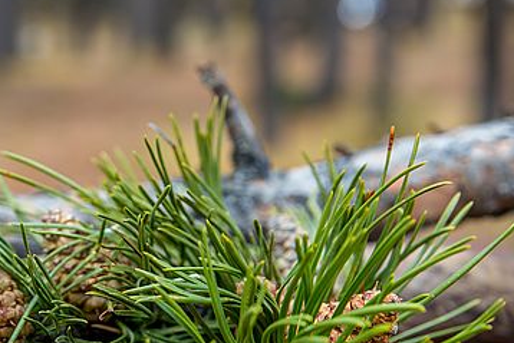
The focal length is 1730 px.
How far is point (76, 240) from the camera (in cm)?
66.1
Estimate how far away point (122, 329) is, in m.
0.651
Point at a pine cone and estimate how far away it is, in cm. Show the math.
Position in the image: (79, 267)
Edges: (52, 210), (104, 319)
Span in pixels = sqrt((104 - 52)^2 + (319 - 210)^2) = 121 px
Physical span: about 4.6 cm
Depth = focal length * physical span / span in pixels = 1730 * 4.6 / 121 = 65.8 cm
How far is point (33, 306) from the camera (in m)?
0.637
